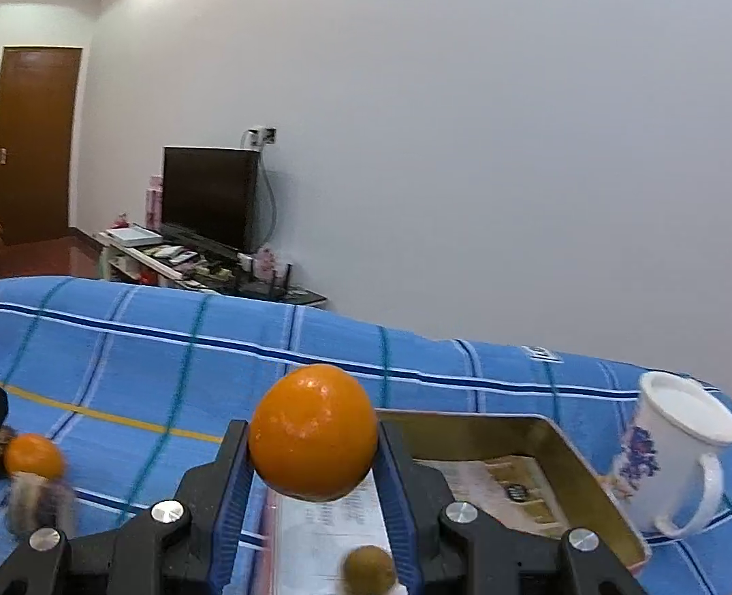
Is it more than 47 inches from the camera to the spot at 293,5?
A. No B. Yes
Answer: B
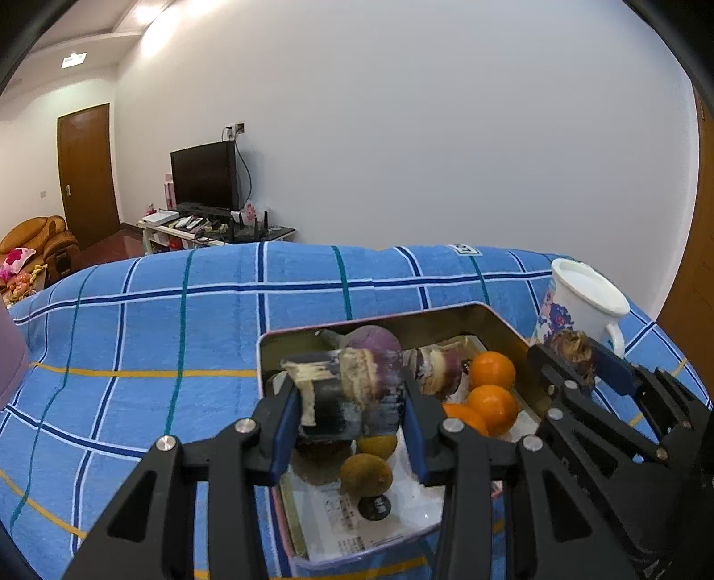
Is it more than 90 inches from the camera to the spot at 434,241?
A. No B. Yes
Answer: A
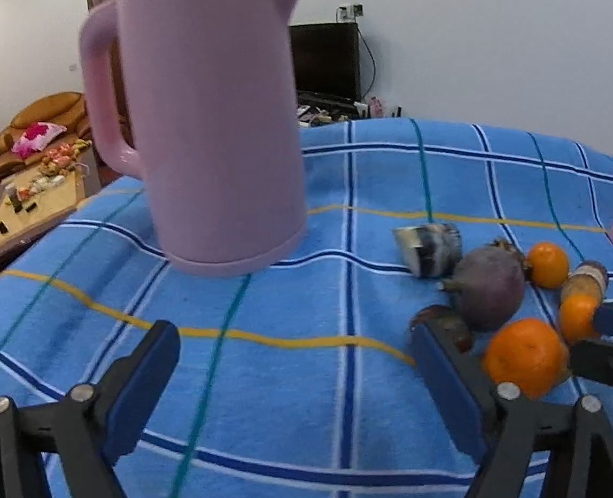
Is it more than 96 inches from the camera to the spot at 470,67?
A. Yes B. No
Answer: B
